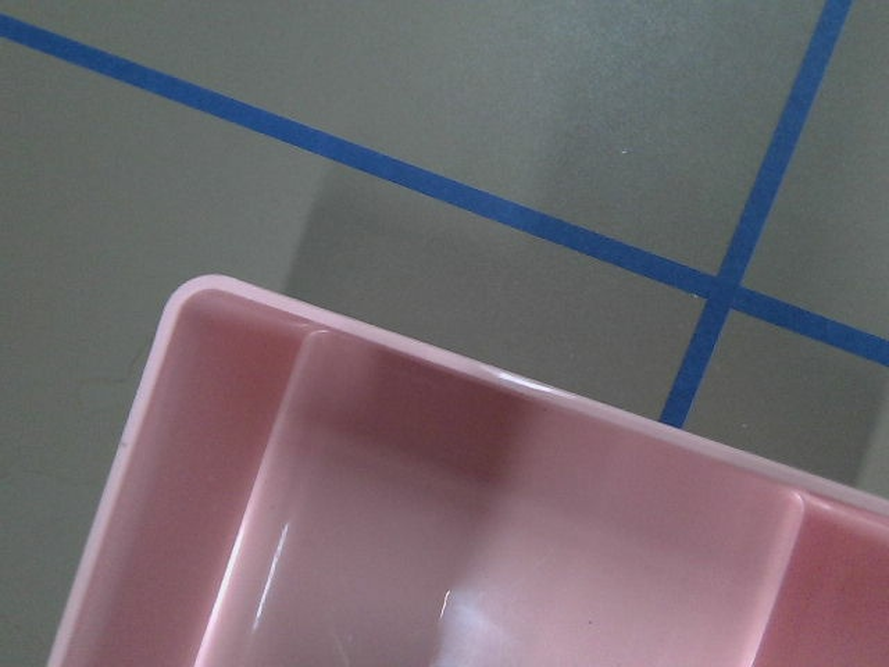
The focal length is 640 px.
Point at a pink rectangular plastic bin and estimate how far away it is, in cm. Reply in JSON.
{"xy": [338, 492], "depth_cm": 27.8}
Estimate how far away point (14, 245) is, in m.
0.30
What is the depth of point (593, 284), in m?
0.27
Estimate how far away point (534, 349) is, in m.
0.28
